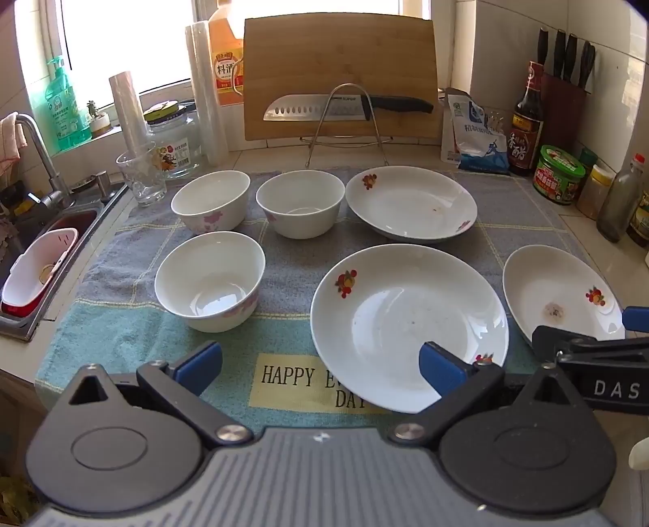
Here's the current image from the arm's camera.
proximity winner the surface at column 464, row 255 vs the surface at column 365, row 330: The surface at column 365, row 330
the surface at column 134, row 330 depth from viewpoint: 27.1 cm
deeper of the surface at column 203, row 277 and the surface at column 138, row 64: The surface at column 138, row 64
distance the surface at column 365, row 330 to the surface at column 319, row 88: 41.0 cm
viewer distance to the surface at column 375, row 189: 42.2 cm
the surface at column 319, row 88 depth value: 44.5 cm
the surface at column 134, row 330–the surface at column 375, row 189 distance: 36.3 cm
